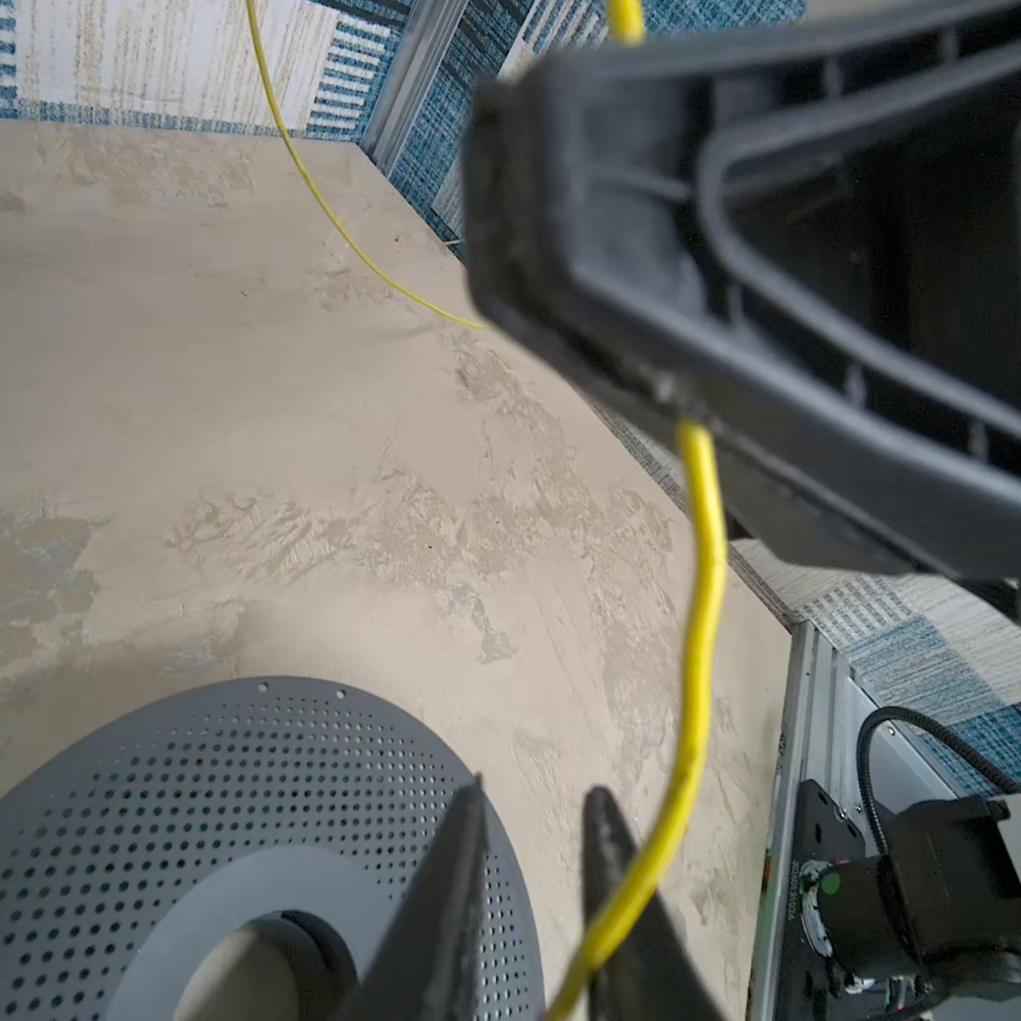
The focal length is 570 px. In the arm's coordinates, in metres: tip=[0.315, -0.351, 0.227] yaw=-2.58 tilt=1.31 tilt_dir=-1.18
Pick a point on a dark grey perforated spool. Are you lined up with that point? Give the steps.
Dark grey perforated spool: pixel (242, 767)
Where the gripper would land, going straight down: (228, 993)
Offset right in the picture ≈ -0.029 m (measured parallel to the ground, though from here the point appears right of the landing spot)
Offset up in the picture ≈ 0.050 m
Picture right, in the arm's axes = (cos(yaw), sin(yaw)) = (cos(-2.58), sin(-2.58)) = (-0.846, -0.533)
Picture up, in the arm's axes = (-sin(yaw), cos(yaw)) = (0.533, -0.846)
Move = offset right * picture right + offset up * picture up = -0.029 * (-0.846, -0.533) + 0.050 * (0.533, -0.846) = (0.051, -0.027) m
Goal = tip + move = (0.315, -0.351) + (0.051, -0.027) = (0.366, -0.378) m
Length of the move = sqrt(0.051^2 + (-0.027)^2) = 0.058 m
Lined up (within 0.02 m)? 0.058 >= 0.02, so no
